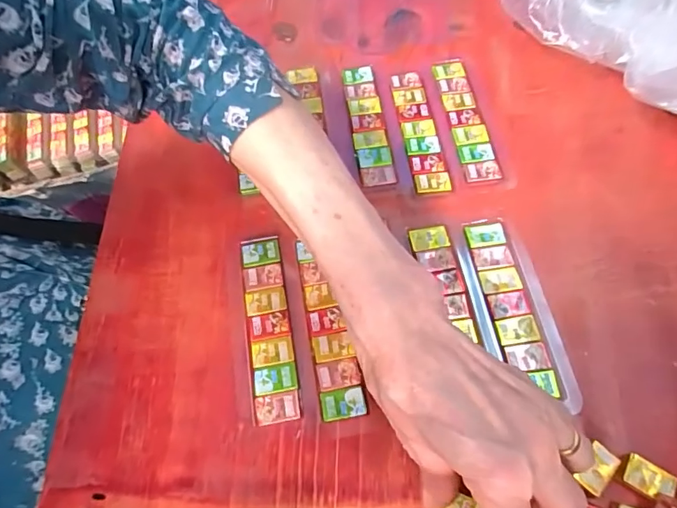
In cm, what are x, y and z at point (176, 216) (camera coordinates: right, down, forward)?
(-12.0, -2.8, 33.4)

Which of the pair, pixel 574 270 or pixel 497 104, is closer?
pixel 574 270

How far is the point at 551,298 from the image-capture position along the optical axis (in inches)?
11.85

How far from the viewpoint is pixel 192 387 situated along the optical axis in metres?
0.281

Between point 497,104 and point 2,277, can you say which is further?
point 497,104

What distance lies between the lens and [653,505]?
0.788 ft

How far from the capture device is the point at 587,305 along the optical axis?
29.9cm

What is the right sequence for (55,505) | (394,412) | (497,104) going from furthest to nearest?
(497,104) → (55,505) → (394,412)

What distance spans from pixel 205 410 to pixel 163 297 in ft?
0.272

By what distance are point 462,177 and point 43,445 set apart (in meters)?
0.330

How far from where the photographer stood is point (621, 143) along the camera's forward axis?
13.86 inches

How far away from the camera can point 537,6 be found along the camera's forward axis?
37.3 cm

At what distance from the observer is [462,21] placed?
16.46 inches

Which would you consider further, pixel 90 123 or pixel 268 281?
pixel 90 123

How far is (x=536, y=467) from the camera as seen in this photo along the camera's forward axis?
0.189 meters

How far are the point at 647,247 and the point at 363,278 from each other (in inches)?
8.93

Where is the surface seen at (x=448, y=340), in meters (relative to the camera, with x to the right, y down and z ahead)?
(0.050, 0.039, 0.207)

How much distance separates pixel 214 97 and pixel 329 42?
21.5 cm

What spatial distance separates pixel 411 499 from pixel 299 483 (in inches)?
2.47

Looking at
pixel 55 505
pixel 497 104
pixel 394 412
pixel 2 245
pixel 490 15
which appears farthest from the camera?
pixel 490 15

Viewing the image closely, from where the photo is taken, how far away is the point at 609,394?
275mm

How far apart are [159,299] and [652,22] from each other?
40.2 cm

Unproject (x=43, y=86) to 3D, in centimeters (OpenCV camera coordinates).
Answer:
(-14.7, -8.3, 22.5)
